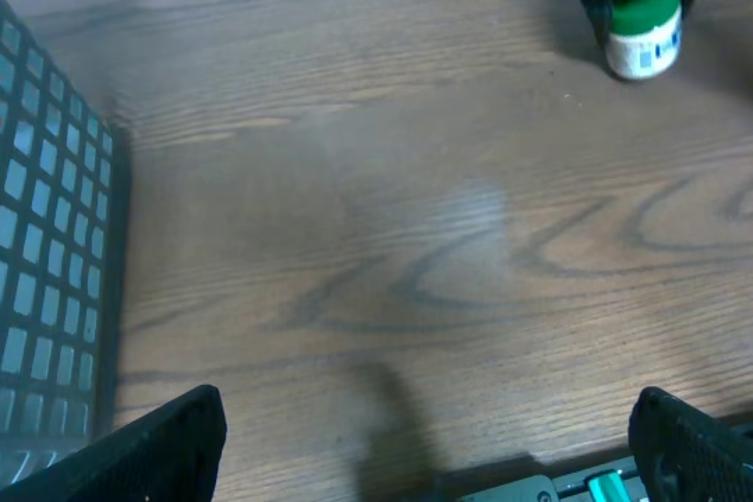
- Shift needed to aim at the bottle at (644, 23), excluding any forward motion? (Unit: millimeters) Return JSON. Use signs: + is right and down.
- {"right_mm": 200, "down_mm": -79}
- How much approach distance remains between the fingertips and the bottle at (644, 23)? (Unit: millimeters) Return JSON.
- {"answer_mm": 384}
